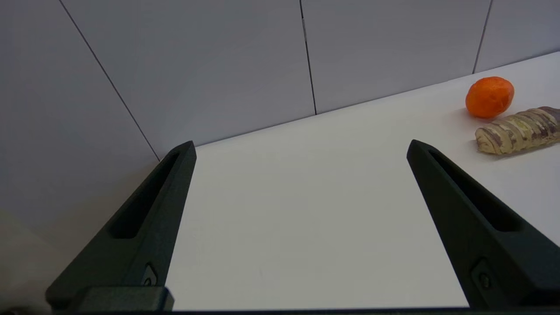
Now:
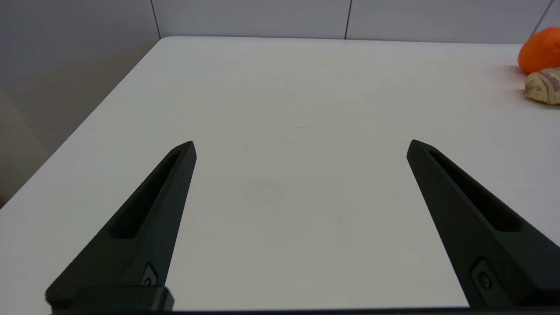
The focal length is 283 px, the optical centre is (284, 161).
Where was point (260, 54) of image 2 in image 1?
[247, 156]
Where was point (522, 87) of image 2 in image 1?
[474, 138]
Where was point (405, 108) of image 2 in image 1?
[381, 193]
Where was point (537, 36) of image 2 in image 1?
[475, 88]
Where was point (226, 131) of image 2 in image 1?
[242, 263]
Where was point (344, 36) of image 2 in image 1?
[315, 112]
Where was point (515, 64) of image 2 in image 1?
[465, 108]
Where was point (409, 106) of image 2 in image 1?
[384, 190]
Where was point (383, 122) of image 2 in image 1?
[365, 217]
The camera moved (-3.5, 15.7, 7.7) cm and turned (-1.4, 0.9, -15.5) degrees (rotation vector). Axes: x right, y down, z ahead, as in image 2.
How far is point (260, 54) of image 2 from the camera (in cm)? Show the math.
Match in image 1: (247, 156)
Lens distortion: small
Corrected for the turn = (247, 156) rotated by (1.4, -0.9, 15.5) degrees = (246, 139)
Parallax in y = 139 - 54 = 85 px
Pixels from centre = 139 - 161 = -22 px
Depth = (focal length · move down - pixels from centre · move ahead) / parallax = (283 · 15.7 - (-22) · 7.7) / 85 = (4443.1 - (-169.4)) / 85 = 4612.5 / 85 = 54.3 cm
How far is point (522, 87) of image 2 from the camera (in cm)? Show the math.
Match in image 1: (474, 138)
Lens distortion: small
Corrected for the turn = (474, 138) rotated by (1.4, -0.9, 15.5) degrees = (468, 182)
Parallax in y = 182 - 87 = 95 px
Pixels from centre = 182 - 161 = 21 px
Depth = (focal length · move down - pixels from centre · move ahead) / parallax = (283 · 15.7 - 21 · 7.7) / 95 = (4443.1 - 161.7) / 95 = 4281.4 / 95 = 45.1 cm
